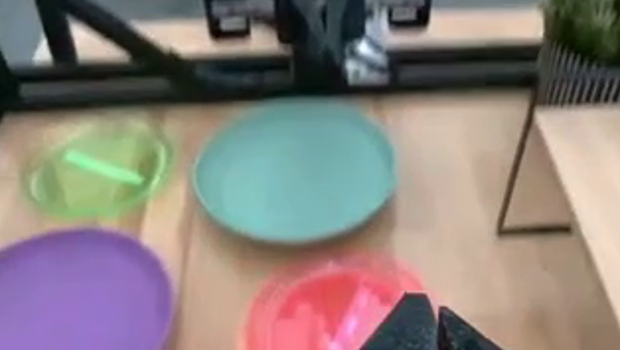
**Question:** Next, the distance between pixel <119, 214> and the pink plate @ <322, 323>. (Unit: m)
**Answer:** 0.234 m

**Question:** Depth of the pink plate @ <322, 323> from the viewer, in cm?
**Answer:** 52.4 cm

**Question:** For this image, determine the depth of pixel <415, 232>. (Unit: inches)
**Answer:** 23.2 in

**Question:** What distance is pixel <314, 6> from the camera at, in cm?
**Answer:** 48.8 cm

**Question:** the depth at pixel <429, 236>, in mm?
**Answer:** 586 mm

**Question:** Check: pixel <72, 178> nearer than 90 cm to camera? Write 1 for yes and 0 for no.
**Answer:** 1

